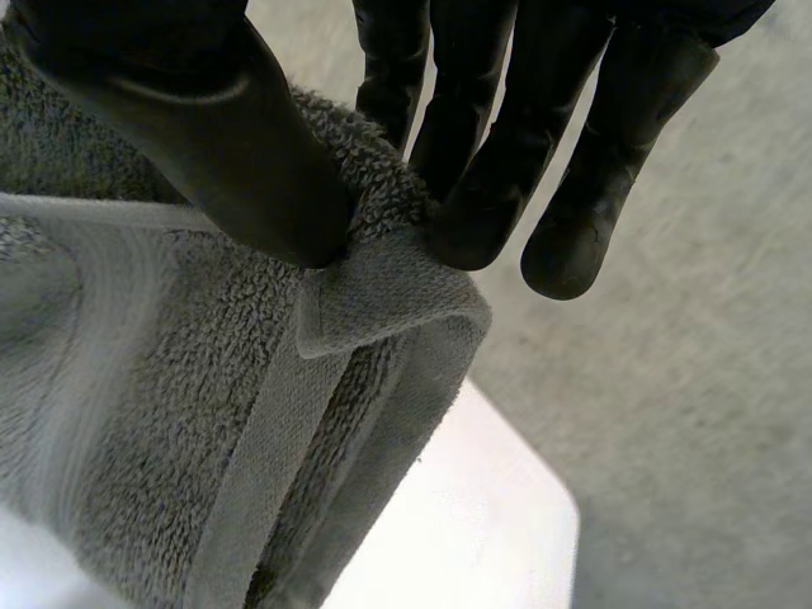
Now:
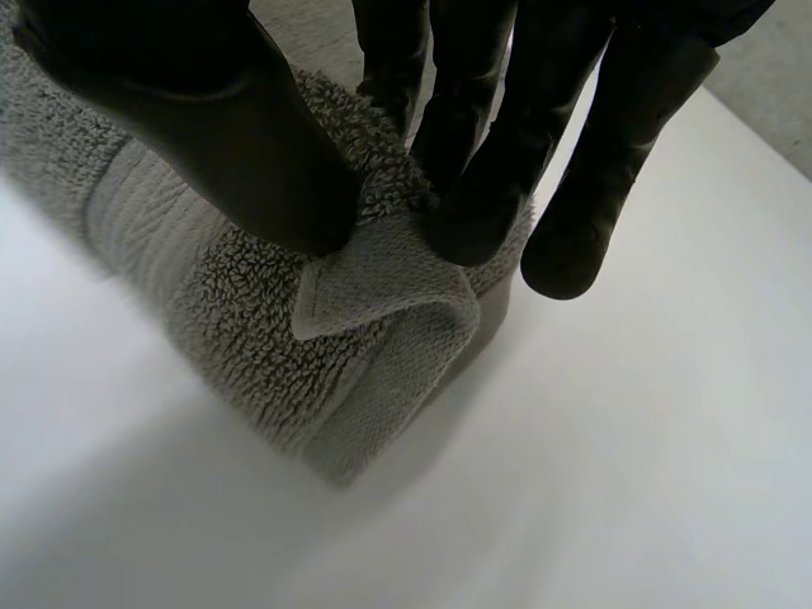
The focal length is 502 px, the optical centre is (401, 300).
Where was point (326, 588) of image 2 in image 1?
out of view
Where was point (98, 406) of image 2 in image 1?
out of view
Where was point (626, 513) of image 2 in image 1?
out of view
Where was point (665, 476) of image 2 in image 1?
out of view
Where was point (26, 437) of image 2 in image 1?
out of view
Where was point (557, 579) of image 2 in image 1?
out of view
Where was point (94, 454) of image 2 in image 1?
out of view
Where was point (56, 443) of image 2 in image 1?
out of view
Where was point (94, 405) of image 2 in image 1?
out of view
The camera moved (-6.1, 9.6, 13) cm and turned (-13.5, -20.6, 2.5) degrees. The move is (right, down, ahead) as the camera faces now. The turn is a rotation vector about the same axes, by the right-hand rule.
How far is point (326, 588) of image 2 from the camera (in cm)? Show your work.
In image 1: out of view, so can't triangulate
Depth by eye: about 14.5 cm
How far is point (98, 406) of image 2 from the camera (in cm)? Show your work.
In image 1: out of view, so can't triangulate
Depth by eye: about 14.4 cm
